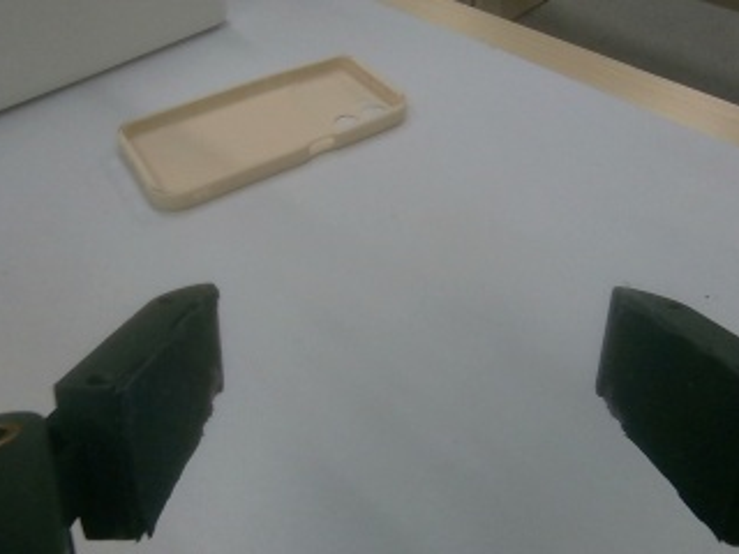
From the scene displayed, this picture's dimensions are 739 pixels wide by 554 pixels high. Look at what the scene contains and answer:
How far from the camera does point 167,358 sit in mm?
73

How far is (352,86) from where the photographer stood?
1.145 ft

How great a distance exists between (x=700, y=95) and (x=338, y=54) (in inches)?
11.45

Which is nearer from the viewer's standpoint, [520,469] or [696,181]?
[520,469]

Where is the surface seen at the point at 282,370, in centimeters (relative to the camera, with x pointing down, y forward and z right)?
(3.9, 21.1, -3.6)

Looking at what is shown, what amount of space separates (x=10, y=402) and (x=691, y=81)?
2.104 meters

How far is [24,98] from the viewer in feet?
1.036

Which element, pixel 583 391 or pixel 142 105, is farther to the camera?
pixel 142 105

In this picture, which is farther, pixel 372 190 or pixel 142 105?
pixel 142 105

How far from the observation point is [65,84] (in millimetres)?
330

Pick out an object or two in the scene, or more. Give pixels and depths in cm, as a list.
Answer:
- beige phone case (257,130): 31.3 cm
- white bin (15,54): 29.9 cm

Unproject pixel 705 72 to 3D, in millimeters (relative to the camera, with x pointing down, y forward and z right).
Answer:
(-724, 1774, 1189)

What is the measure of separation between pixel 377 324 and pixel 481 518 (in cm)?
8.9

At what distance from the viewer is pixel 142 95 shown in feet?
1.096

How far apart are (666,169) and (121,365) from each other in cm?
32.8

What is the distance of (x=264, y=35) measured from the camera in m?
0.392

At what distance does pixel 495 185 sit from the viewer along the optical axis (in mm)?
289

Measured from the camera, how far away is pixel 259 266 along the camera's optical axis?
0.245 m
